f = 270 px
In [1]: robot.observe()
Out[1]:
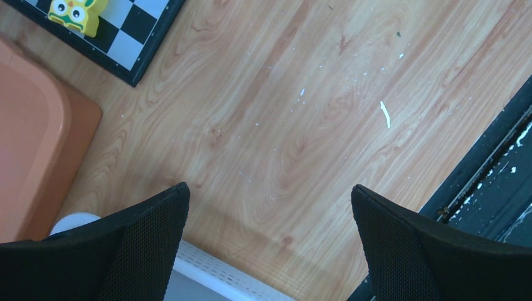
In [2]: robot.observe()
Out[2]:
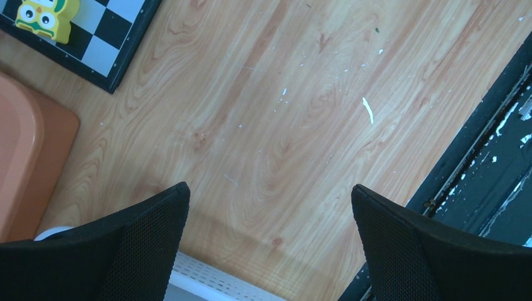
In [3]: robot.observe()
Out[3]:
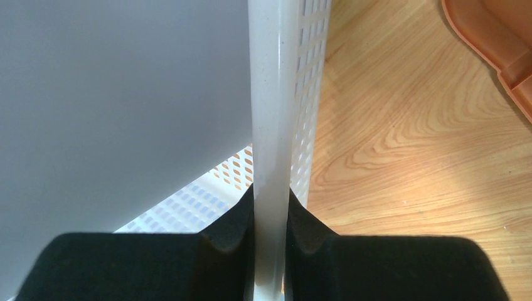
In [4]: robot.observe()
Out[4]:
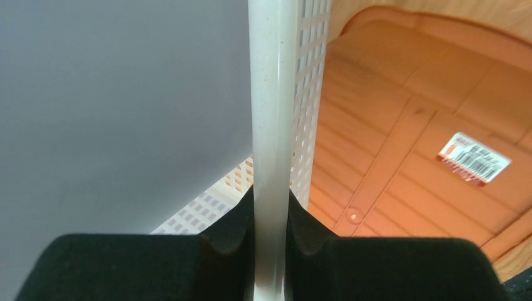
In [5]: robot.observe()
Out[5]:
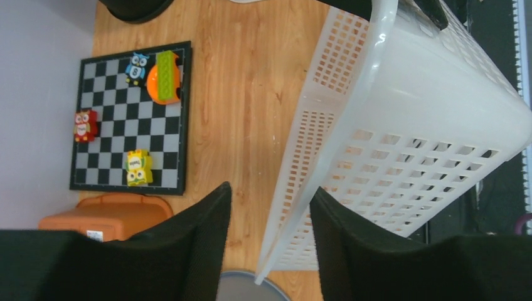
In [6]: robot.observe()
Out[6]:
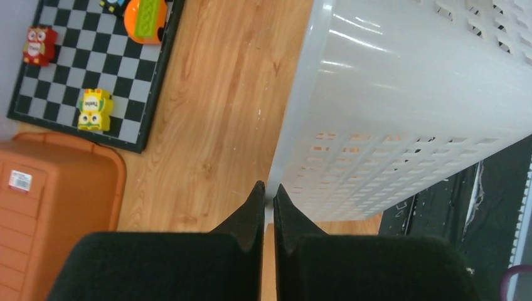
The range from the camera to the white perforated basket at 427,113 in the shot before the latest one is 11.8 centimetres.
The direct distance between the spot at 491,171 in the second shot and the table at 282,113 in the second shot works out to 27.5 centimetres.
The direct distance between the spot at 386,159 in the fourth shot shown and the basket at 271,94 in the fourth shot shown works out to 20.6 centimetres.
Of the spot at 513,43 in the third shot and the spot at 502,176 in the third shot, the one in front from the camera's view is the spot at 513,43 in the third shot.
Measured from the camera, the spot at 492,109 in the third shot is 16.0 centimetres away.
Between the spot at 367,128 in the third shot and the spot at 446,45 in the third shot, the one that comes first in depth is the spot at 446,45 in the third shot.
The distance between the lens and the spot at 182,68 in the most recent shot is 46.8 centimetres.
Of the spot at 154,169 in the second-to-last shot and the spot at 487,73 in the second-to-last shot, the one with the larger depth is the spot at 154,169 in the second-to-last shot.
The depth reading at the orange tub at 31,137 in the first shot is 37.8 centimetres.
